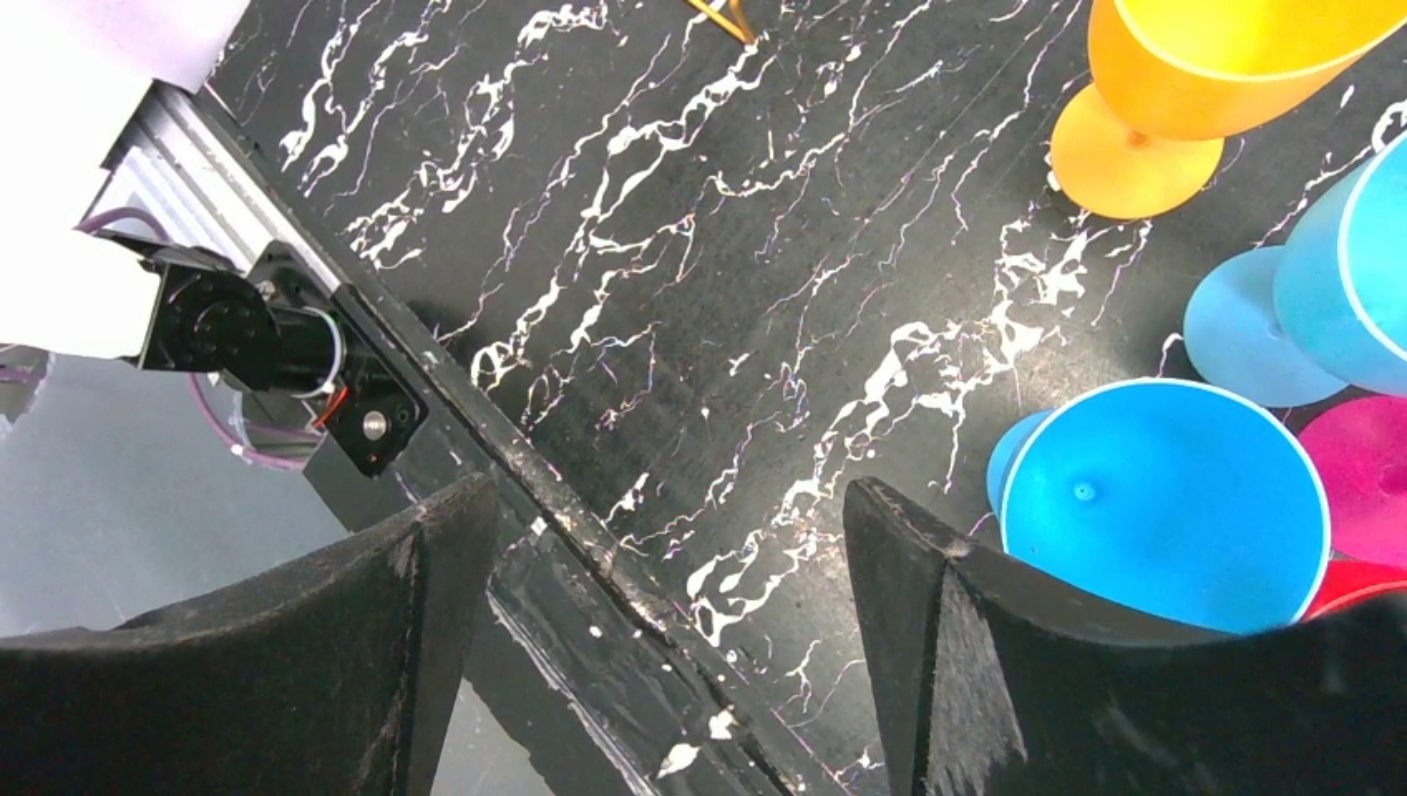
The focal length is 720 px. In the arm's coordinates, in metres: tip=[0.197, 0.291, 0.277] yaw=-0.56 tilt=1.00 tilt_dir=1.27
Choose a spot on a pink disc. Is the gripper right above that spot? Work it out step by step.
Pink disc: at (1356, 435)
Going straight down, the gripper lands at: (863, 471)
Error right in the image ≈ 0.218 m
Error up in the image ≈ 0.015 m
Image right, in the arm's axes = (cos(yaw), sin(yaw)) = (cos(-0.56), sin(-0.56)) = (0.847, -0.531)
Image up, in the arm's axes = (-sin(yaw), cos(yaw)) = (0.531, 0.847)
Move = error right × image right + error up × image up = 0.218 × (0.847, -0.531) + 0.015 × (0.531, 0.847) = (0.193, -0.103) m
Goal = tip + move = (0.197, 0.291) + (0.193, -0.103) = (0.390, 0.188) m
Length of the move = √(0.193² + (-0.103)²) = 0.219 m
Lined up (within 0.02 m)? 0.219 ≥ 0.02, so no
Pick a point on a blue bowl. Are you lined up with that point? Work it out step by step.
Blue bowl: at (1165, 506)
Going straight down, the gripper lands at: (863, 471)
Error right in the image ≈ 0.127 m
Error up in the image ≈ -0.012 m
Image right, in the arm's axes = (cos(yaw), sin(yaw)) = (cos(-0.56), sin(-0.56)) = (0.847, -0.531)
Image up, in the arm's axes = (-sin(yaw), cos(yaw)) = (0.531, 0.847)
Move = error right × image right + error up × image up = 0.127 × (0.847, -0.531) + (-0.012) × (0.531, 0.847) = (0.101, -0.078) m
Goal = tip + move = (0.197, 0.291) + (0.101, -0.078) = (0.298, 0.213) m
Length of the move = √(0.101² + (-0.078)²) = 0.128 m
Lined up (within 0.02 m)? 0.128 ≥ 0.02, so no
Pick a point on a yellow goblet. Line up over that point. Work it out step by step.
Yellow goblet: at (1145, 108)
Going straight down, the gripper lands at: (863, 471)
Error right in the image ≈ 0.117 m
Error up in the image ≈ 0.123 m
Image right, in the arm's axes = (cos(yaw), sin(yaw)) = (cos(-0.56), sin(-0.56)) = (0.847, -0.531)
Image up, in the arm's axes = (-sin(yaw), cos(yaw)) = (0.531, 0.847)
Move = error right × image right + error up × image up = 0.117 × (0.847, -0.531) + 0.123 × (0.531, 0.847) = (0.164, 0.042) m
Goal = tip + move = (0.197, 0.291) + (0.164, 0.042) = (0.361, 0.333) m
Length of the move = √(0.164² + 0.042²) = 0.169 m
Lined up already (within 0.02 m)? 0.169 ≥ 0.02, so no
